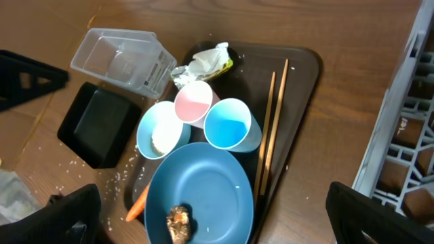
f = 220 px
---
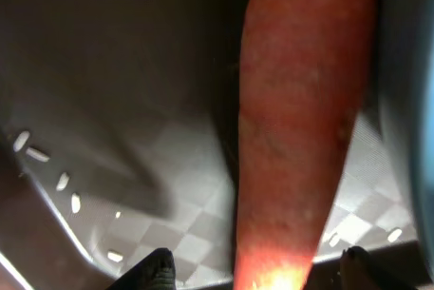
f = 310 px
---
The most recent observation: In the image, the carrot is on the right.
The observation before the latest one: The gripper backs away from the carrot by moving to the right.
